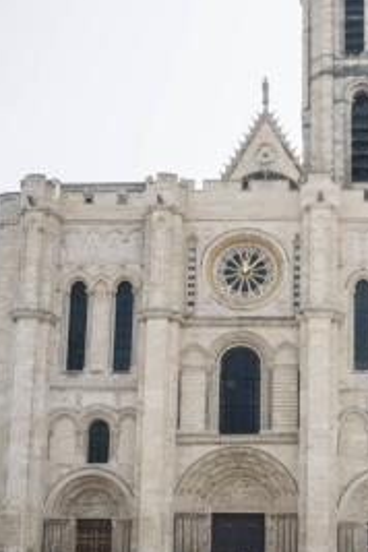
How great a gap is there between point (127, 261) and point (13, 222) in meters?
5.19

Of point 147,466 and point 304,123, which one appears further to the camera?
point 304,123

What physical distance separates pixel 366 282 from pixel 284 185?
19.1 feet

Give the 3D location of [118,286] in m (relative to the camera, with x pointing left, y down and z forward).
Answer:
(2.77, 0.48, 40.30)

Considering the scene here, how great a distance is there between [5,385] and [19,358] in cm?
172

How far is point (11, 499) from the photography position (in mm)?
36298

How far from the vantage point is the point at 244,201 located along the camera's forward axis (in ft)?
134

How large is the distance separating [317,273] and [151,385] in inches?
319

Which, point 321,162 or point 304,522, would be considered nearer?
point 304,522

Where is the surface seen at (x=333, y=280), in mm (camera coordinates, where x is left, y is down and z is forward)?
(-6192, 155, 38332)

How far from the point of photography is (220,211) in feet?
134

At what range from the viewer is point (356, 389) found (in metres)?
37.3

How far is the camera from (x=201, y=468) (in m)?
37.2

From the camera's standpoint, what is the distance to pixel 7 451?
37.7m

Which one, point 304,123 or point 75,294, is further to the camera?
point 304,123

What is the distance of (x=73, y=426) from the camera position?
38.3 m

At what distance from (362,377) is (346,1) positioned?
61.3ft

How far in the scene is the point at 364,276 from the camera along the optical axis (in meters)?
38.8

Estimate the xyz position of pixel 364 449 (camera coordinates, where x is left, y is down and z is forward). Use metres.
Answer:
(-7.26, 6.94, 36.40)

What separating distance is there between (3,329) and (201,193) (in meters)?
10.3

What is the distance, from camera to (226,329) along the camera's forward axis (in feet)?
128
